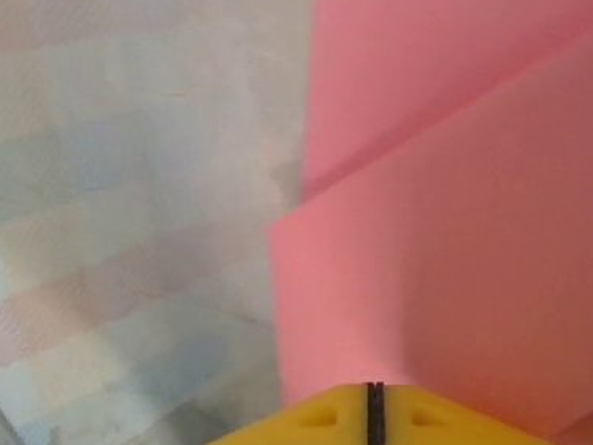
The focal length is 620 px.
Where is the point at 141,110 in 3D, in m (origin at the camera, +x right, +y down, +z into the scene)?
(-0.037, -0.028, 0.155)

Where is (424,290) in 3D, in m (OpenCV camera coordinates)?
(0.020, 0.011, 0.097)

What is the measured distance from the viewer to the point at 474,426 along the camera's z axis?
75mm

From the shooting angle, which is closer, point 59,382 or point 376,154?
point 376,154

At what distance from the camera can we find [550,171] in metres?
0.073

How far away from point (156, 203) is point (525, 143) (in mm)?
113

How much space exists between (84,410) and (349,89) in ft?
0.844

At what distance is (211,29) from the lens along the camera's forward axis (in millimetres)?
120

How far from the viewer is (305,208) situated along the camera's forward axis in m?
0.112

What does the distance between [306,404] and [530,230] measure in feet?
0.121

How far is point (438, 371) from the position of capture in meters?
0.100

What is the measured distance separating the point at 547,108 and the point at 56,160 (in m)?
0.184

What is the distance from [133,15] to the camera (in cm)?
14.3

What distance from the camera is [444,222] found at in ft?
0.291

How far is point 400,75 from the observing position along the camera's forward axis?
0.087m

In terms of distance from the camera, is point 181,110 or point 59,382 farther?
point 59,382

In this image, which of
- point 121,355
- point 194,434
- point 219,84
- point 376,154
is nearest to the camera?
point 376,154

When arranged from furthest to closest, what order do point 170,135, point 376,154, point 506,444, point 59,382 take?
point 59,382
point 170,135
point 376,154
point 506,444

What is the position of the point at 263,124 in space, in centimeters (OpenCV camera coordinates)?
(-0.6, -1.9, 11.8)

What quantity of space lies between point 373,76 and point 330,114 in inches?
0.49

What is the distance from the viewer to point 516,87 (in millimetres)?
73

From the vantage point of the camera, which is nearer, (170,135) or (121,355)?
(170,135)
